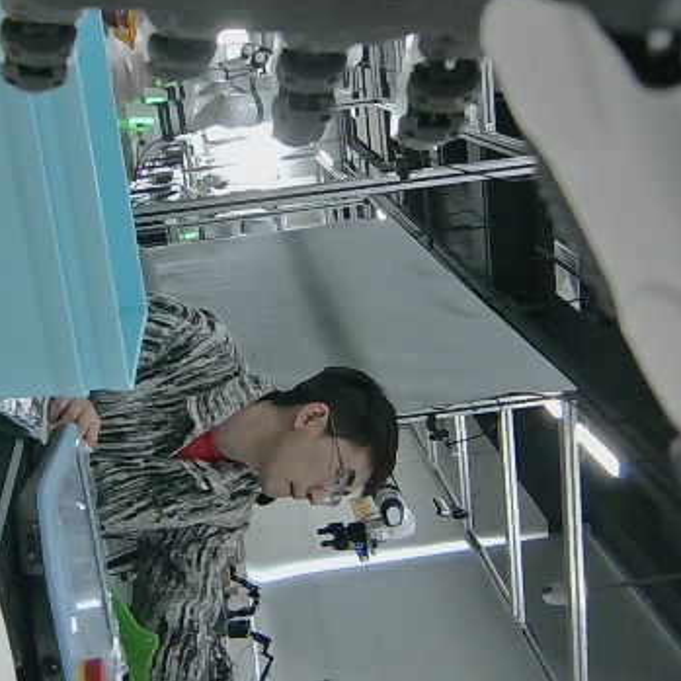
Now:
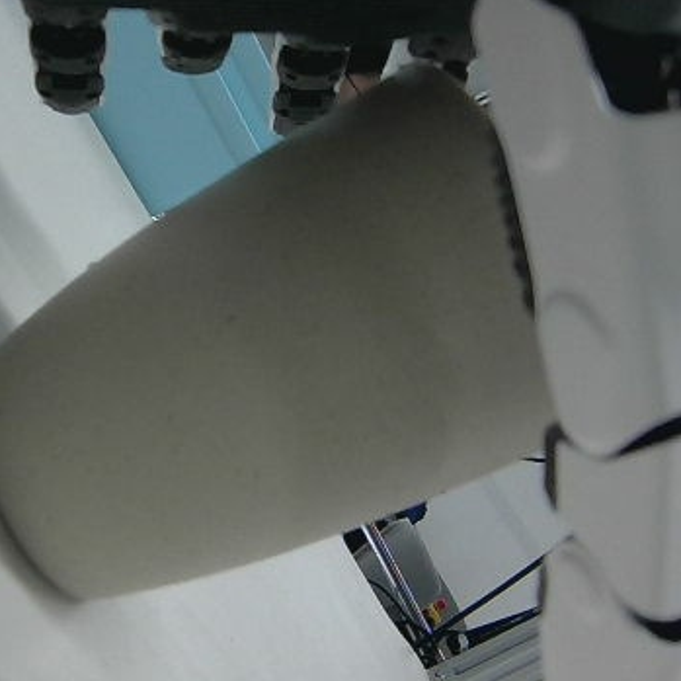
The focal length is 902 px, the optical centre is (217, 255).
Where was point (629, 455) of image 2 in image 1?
on the gripper
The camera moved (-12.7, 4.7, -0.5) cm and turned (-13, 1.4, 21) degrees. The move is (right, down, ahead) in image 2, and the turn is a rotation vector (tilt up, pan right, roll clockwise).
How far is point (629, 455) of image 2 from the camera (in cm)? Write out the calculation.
In image 1: it moves with the camera, so can't triangulate
Estimated depth ≈ 8.2 cm
